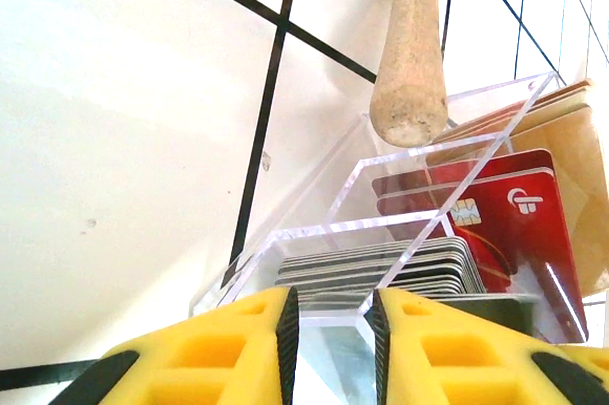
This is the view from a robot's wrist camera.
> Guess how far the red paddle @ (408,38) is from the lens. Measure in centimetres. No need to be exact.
13
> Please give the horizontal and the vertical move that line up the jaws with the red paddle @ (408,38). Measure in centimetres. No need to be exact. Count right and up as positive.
2, 5
